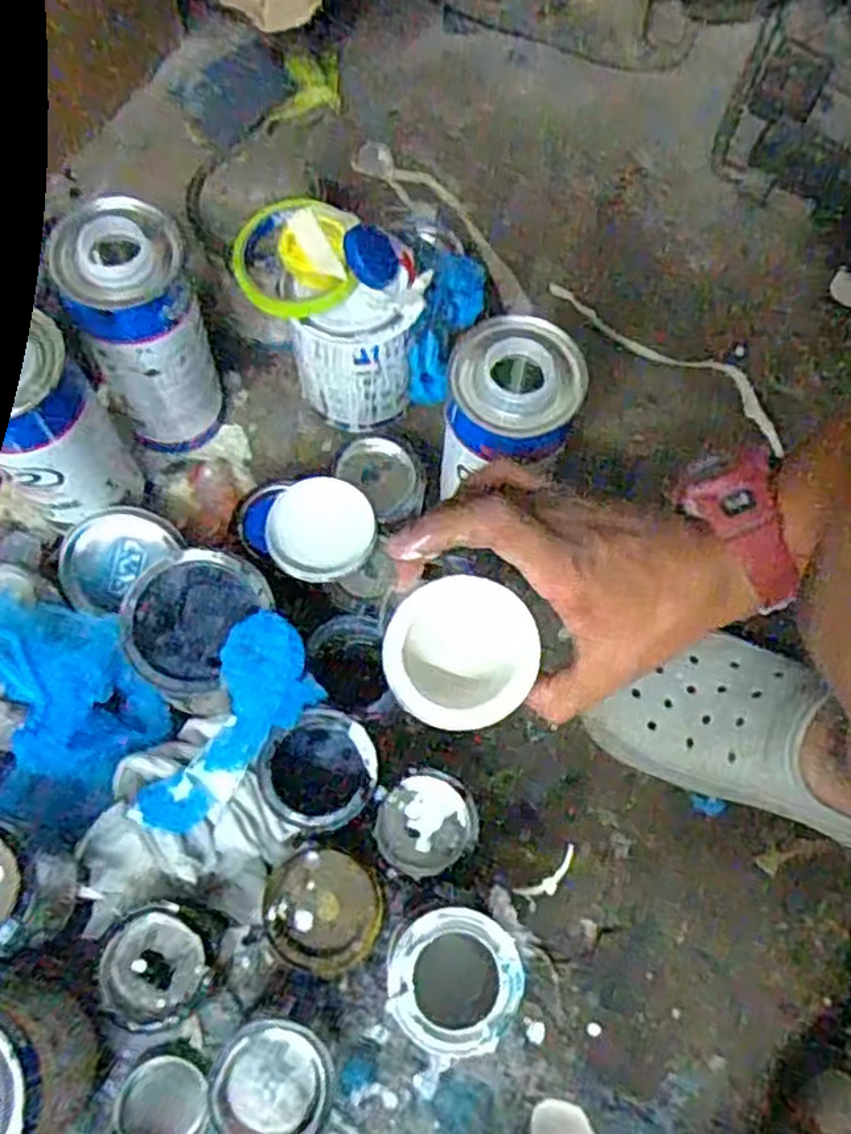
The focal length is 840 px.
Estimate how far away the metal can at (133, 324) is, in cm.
62.1
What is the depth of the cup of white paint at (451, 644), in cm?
42.8
